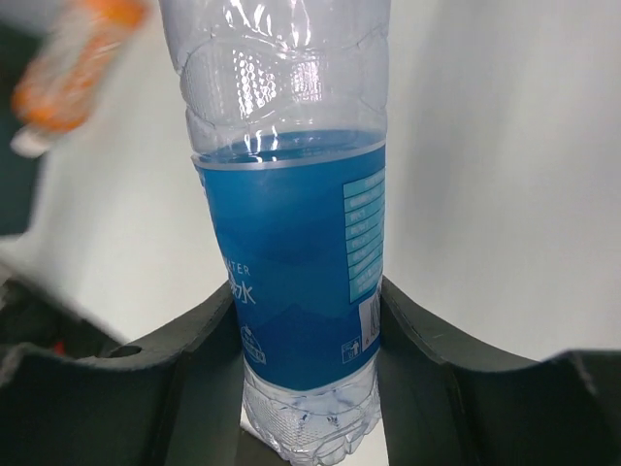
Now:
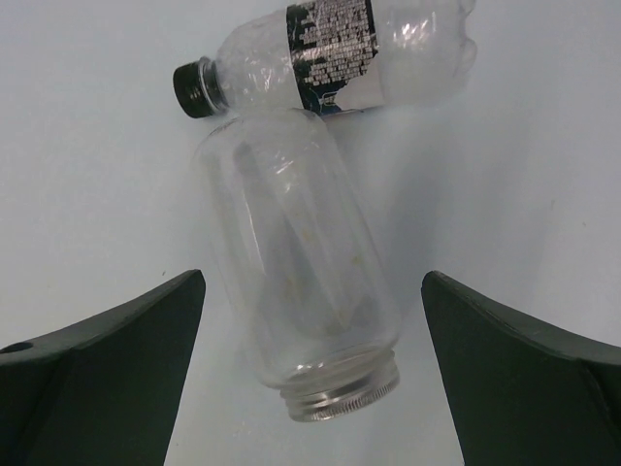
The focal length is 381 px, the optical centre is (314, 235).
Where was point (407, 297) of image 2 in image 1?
out of view
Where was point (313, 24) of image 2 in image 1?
out of view
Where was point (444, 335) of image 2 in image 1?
on the gripper
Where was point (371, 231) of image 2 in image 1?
out of view
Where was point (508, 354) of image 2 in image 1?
on the gripper
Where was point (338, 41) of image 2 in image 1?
out of view
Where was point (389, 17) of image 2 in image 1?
out of view
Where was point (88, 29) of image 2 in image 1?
out of view
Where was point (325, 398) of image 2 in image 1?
out of view
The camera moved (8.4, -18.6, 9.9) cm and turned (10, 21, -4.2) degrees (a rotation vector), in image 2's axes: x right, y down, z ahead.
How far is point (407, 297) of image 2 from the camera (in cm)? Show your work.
In image 1: out of view, so can't triangulate
Depth ≈ 20.7 cm
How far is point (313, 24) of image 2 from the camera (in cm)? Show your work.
In image 1: out of view, so can't triangulate
Depth ≈ 17.6 cm
